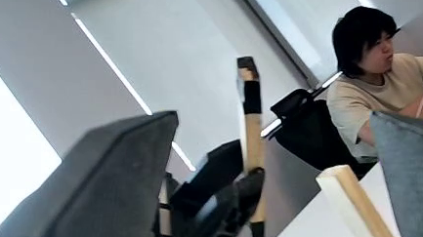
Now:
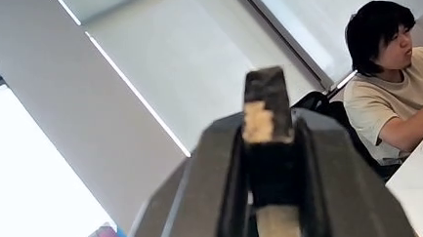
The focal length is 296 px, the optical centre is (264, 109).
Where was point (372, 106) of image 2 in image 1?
[354, 107]
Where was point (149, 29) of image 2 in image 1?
[138, 16]
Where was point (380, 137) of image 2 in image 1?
[359, 136]
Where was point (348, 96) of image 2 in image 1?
[331, 95]
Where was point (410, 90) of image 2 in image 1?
[390, 93]
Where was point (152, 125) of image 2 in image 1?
[136, 112]
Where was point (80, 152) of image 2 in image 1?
[61, 135]
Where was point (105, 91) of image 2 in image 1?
[89, 75]
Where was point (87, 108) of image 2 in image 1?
[70, 92]
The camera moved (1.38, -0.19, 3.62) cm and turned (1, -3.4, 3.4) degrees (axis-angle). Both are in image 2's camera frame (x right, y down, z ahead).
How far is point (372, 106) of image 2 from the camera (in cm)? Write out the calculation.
In image 1: (354, 107)
Lens distortion: small
Corrected for the turn = (354, 107) rotated by (-1, 3.4, -3.4) degrees = (373, 106)
Shift in x = 373 − 372 = 1 px, too small to triangulate
Estimated depth ≈ 104.2 cm
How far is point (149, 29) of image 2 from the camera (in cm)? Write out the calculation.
In image 1: (138, 16)
Lens distortion: small
Corrected for the turn = (138, 16) rotated by (-1, 3.4, -3.4) degrees = (154, 31)
Shift in x = 154 − 149 = 5 px, too small to triangulate
Estimated depth ≈ 198.9 cm
